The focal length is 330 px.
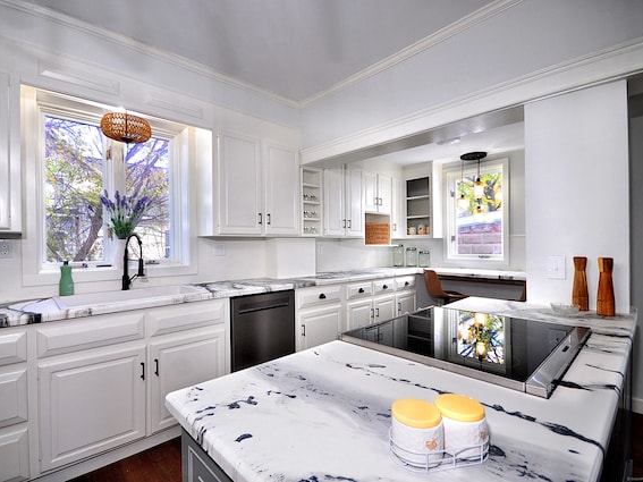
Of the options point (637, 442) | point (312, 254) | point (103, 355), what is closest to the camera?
point (103, 355)

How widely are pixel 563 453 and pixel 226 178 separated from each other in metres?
2.60

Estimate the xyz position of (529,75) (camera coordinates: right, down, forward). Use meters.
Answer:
(1.17, -0.94, 1.91)

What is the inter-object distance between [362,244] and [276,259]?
169 centimetres

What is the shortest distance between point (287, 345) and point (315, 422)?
82.3 inches

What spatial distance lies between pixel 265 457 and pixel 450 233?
15.1 ft

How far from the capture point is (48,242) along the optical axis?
2097 mm

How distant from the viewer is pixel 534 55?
1.90m

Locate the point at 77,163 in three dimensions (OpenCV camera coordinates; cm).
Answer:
(-174, -55, 225)

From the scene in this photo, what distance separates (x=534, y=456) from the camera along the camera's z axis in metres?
0.58

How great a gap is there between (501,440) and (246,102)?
9.82 feet

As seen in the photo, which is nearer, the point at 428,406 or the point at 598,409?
the point at 428,406

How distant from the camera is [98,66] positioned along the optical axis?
2.07 metres

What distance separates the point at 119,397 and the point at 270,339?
1.07 m

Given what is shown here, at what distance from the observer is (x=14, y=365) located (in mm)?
1495

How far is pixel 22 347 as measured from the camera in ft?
4.96

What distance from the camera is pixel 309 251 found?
134 inches

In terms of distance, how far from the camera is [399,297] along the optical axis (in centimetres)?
399

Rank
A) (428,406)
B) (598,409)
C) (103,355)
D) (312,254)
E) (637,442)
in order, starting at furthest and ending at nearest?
(312,254)
(637,442)
(103,355)
(598,409)
(428,406)

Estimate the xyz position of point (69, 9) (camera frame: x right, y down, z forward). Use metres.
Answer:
(-1.51, -1.39, 1.89)

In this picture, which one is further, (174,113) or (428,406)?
(174,113)

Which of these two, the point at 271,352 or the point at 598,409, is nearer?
the point at 598,409

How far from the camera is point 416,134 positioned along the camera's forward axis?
2.43 metres
